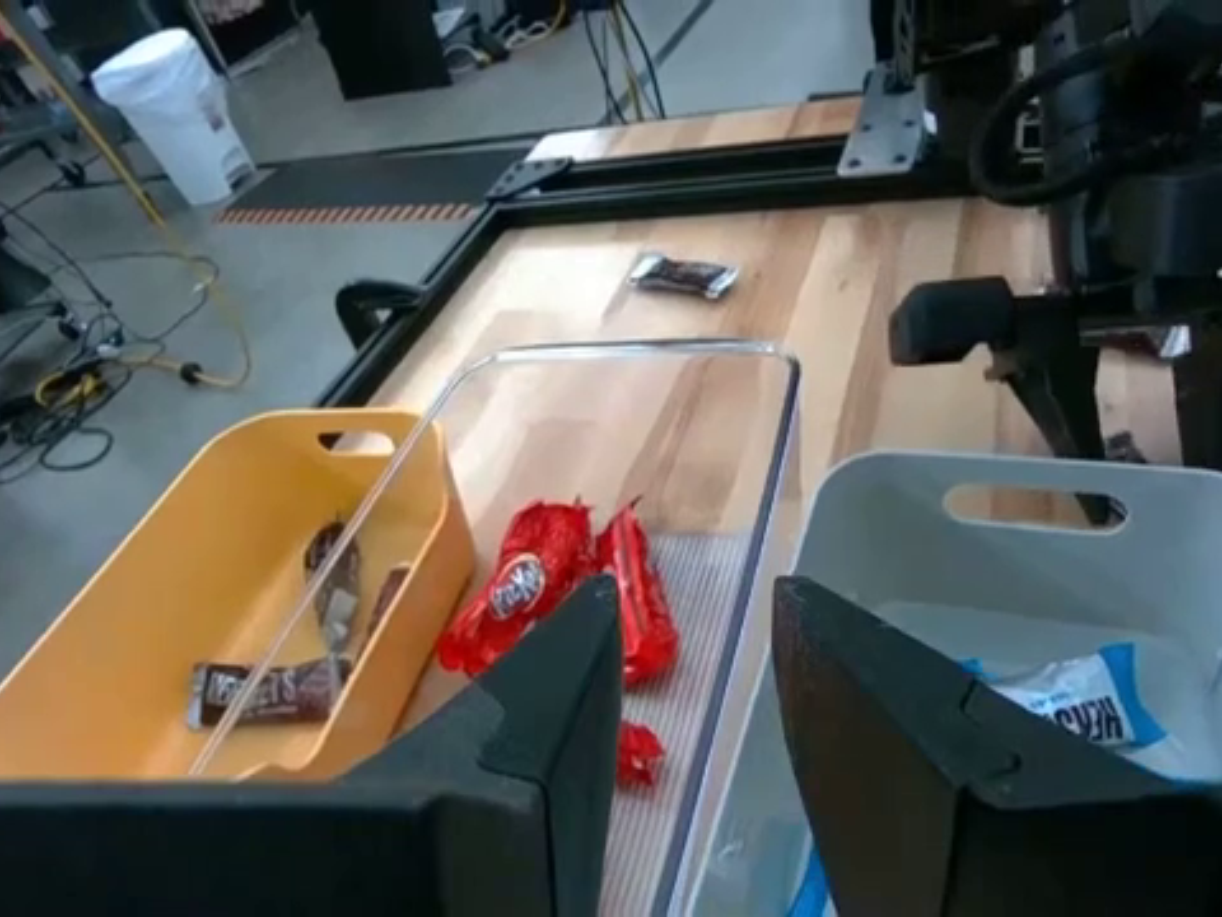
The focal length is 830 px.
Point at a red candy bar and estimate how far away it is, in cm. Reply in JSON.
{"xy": [625, 546], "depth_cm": 36.5}
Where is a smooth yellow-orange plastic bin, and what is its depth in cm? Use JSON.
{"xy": [189, 599], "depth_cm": 40.1}
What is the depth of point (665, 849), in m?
0.294
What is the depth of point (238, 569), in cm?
42.6
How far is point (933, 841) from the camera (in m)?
0.063
